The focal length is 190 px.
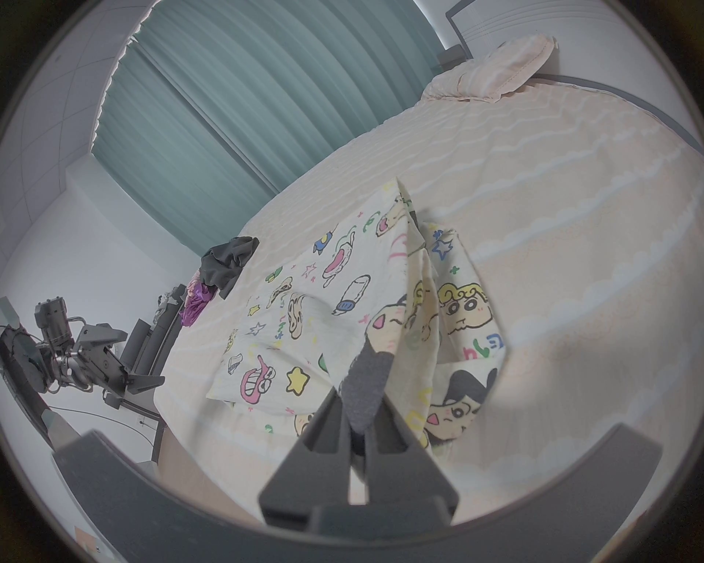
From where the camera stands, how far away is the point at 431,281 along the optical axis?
0.368 ft

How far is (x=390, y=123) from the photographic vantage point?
0.745 m

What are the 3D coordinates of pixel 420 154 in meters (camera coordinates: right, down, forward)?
(0.135, -0.250, 0.317)

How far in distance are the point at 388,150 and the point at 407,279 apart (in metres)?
0.514

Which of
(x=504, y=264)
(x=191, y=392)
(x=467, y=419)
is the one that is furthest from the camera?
(x=191, y=392)

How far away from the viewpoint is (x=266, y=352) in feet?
0.490

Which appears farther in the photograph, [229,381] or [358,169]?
[358,169]

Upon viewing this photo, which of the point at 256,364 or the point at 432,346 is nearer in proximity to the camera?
the point at 432,346

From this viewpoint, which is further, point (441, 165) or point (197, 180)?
point (197, 180)

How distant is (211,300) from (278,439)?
2.227 feet

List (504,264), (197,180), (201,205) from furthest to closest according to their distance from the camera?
(201,205) → (197,180) → (504,264)

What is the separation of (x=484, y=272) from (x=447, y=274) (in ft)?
0.103

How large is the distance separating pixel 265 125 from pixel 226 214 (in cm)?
101.9

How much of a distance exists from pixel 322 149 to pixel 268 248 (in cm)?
121.1

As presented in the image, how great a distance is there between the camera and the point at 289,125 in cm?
113.5

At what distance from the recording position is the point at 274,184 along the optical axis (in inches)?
58.63

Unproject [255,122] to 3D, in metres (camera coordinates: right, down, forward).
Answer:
(-0.734, -1.220, 1.088)

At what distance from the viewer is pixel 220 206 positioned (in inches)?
64.30

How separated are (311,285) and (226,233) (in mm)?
2272

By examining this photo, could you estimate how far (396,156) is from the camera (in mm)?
383

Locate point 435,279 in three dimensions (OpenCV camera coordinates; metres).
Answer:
(0.063, -0.002, 0.135)

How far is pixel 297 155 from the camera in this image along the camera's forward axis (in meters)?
1.315

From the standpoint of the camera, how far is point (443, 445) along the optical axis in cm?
7.5
